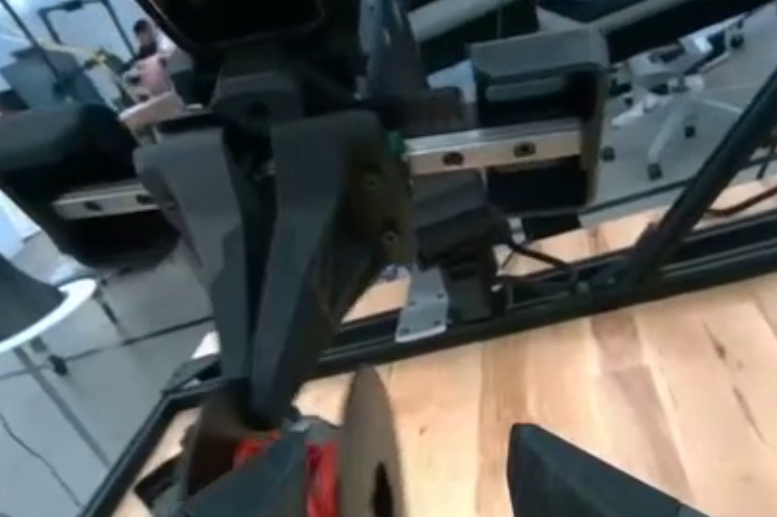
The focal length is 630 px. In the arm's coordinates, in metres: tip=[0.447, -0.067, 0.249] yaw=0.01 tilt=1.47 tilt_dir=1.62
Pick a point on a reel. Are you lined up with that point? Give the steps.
Reel: pixel (366, 514)
Spot straight below the gripper: below the image
Error right in the image ~ -0.018 m
Error up in the image ~ 0.015 m
Image right, in the arm's axes = (cos(yaw), sin(yaw)) = (cos(0.01), sin(0.01)) = (1.000, 0.010)
Image up, in the arm's axes = (-sin(yaw), cos(yaw)) = (-0.010, 1.000)
Move = error right * image right + error up * image up = -0.018 * (1.000, 0.010) + 0.015 * (-0.010, 1.000) = (-0.018, 0.015) m
Target = tip + move = (0.447, -0.067) + (-0.018, 0.015) = (0.429, -0.052) m
Length of the move = sqrt((-0.018)**2 + 0.015**2) = 0.023 m
Lined up (within 0.02 m)? 0.023 >= 0.02, so no
